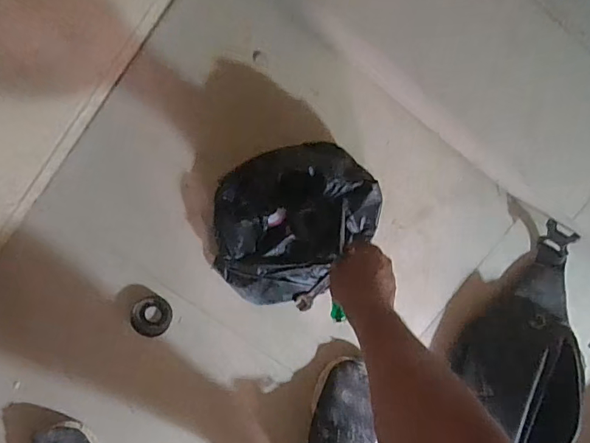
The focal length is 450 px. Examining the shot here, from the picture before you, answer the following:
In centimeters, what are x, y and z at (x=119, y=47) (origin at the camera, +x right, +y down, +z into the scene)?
(-22.5, -22.4, 58.4)

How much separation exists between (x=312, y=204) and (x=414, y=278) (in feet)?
0.673

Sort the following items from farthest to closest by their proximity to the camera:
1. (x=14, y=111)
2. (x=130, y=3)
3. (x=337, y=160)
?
(x=337, y=160)
(x=130, y=3)
(x=14, y=111)

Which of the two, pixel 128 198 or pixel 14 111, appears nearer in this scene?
pixel 14 111

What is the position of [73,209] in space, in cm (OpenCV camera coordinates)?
(-31.7, -1.7, 65.0)

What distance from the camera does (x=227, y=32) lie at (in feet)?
2.084

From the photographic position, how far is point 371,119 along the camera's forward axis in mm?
658

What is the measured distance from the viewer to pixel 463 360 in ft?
2.261

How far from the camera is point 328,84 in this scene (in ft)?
2.142

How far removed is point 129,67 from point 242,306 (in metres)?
0.383

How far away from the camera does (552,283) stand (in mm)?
691

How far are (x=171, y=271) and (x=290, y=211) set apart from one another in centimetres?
20.5

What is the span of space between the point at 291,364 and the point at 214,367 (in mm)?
121

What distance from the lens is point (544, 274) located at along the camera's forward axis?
69.3 centimetres

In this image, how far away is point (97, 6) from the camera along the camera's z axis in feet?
1.589

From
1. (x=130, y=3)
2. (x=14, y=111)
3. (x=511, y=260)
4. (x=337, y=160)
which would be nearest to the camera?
(x=14, y=111)

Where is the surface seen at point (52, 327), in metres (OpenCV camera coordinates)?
(-0.360, 0.157, 0.674)

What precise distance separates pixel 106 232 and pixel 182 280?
13.1 centimetres

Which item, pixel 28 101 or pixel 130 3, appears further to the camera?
pixel 130 3

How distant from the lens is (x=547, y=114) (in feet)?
1.814

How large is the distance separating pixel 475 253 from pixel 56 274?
630mm

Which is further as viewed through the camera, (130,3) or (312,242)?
(312,242)

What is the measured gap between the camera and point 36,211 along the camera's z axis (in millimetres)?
640
